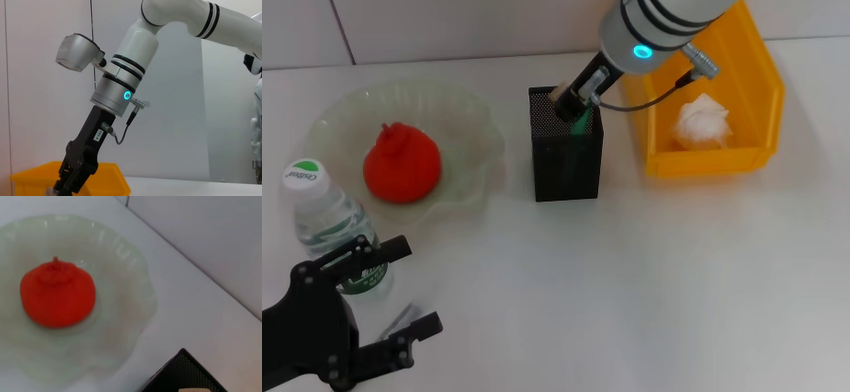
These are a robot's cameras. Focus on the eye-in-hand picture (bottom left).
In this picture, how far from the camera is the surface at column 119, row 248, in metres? In camera coordinates, the surface at column 119, row 248 has a depth of 0.362 metres.
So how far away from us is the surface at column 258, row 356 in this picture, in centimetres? The surface at column 258, row 356 has a depth from the camera of 34.7 centimetres.
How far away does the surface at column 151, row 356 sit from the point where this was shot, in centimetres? The distance from the camera to the surface at column 151, row 356 is 31.9 centimetres.
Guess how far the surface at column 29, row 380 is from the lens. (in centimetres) Seen from the camera, the surface at column 29, row 380 lies at a depth of 28.0 centimetres.
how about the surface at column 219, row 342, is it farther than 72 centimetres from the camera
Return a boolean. False
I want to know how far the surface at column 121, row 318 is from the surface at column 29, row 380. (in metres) The estimated distance from the surface at column 29, row 380 to the surface at column 121, row 318 is 0.129 metres.
